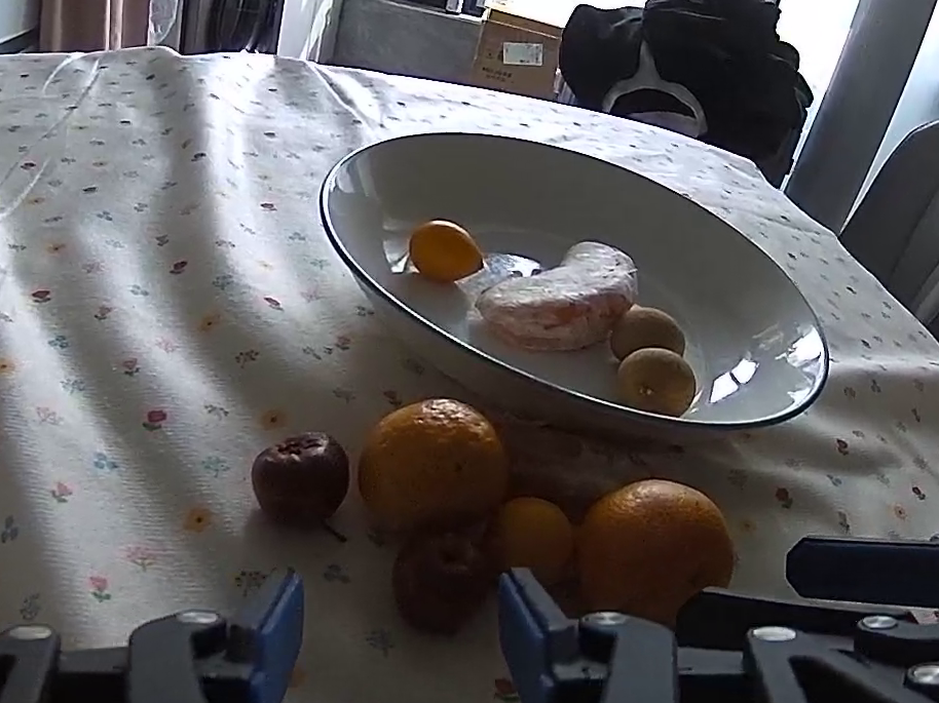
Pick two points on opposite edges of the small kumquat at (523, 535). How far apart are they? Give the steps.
Real size ≈ 2.1 cm
Opposite edges: (496, 526), (573, 551)
Size in the image = sqrt((573 - 496)^2 + (551 - 526)^2) = 81 px
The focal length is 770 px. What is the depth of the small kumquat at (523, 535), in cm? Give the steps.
Distance from the camera = focal length * real size / size in the image = 770 * 2.1 / 81 = 20.0 cm
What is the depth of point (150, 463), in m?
0.208
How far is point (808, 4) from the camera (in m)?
1.480
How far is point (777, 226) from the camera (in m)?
0.466
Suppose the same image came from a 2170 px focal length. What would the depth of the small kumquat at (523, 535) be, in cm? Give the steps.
Distance from the camera = focal length * real size / size in the image = 2170 * 2.1 / 81 = 56.3 cm
